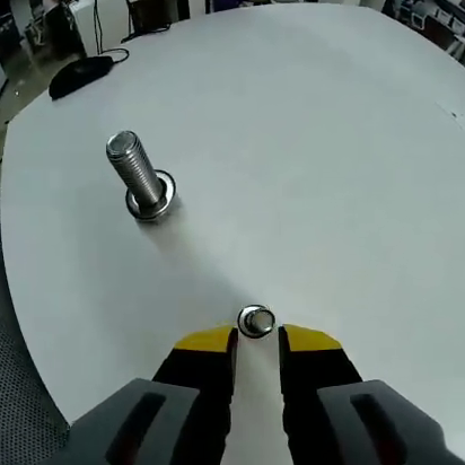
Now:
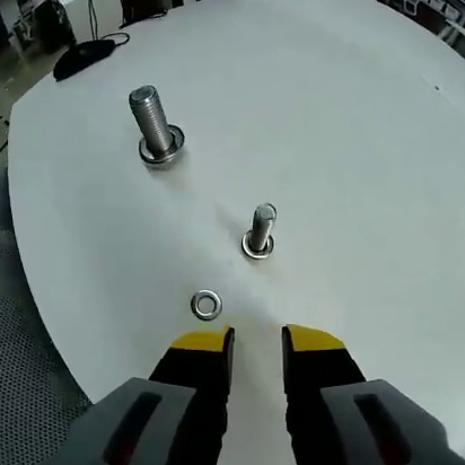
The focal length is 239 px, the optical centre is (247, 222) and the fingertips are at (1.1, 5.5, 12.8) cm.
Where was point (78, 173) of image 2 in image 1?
[67, 215]
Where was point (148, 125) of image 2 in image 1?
[132, 178]
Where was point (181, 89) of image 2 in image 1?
[179, 110]
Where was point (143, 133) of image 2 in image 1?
[128, 186]
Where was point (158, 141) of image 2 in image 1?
[146, 194]
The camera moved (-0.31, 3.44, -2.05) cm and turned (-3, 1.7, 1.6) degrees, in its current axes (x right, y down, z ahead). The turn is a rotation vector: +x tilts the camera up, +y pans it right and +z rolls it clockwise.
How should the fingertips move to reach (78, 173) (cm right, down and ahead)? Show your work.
Same point in image 1: (67, 215)
Lens distortion: too large to triangulate
Depth by eye ≈ 17.3 cm
Right of the camera ≈ -15.3 cm
Down from the camera ≈ -4.4 cm
Offset = (right, down, depth) − fingertips = (-15.3, -4.4, 17.3) − (1.1, 5.5, 12.8) = (-16.4, -9.9, 4.5) cm
Between the fingers? no
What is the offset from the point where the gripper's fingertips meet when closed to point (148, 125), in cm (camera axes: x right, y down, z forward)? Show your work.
Same point in image 1: (132, 178)
Lens distortion: too large to triangulate
Depth by eye ≈ 13.8 cm
Right of the camera ≈ -6.5 cm
Down from the camera ≈ -6.3 cm
Offset = (right, down, depth) − fingertips = (-6.5, -6.3, 13.8) − (1.1, 5.5, 12.8) = (-7.6, -11.8, 1.0) cm
Between the fingers? no
